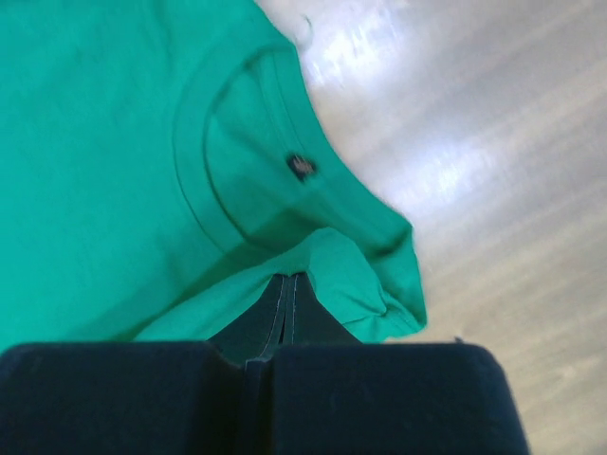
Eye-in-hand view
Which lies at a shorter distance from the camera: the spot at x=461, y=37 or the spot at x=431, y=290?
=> The spot at x=461, y=37, I think.
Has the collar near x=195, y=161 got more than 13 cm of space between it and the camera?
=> Yes
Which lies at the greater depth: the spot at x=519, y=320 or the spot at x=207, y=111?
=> Farther: the spot at x=519, y=320
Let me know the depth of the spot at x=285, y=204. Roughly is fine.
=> Looks like 24 cm.
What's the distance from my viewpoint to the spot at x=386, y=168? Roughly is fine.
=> The camera is 23 cm from the spot at x=386, y=168.
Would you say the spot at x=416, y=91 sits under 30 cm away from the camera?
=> Yes
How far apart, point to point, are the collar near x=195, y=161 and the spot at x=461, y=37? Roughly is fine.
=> The distance is about 17 cm.
